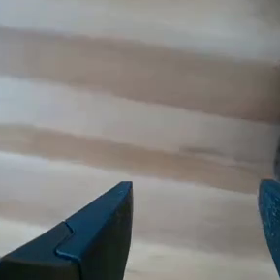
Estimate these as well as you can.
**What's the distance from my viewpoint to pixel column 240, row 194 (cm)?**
19.1 cm

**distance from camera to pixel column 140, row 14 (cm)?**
17.8 cm

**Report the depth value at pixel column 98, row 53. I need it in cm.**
18.3 cm

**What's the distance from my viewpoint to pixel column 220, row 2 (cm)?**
17.4 cm

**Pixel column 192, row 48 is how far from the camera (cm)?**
17.9 cm

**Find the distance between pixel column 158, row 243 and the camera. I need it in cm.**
19.8 cm

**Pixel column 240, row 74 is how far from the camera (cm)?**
18.0 cm

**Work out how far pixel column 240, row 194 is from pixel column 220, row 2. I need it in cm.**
11.4 cm

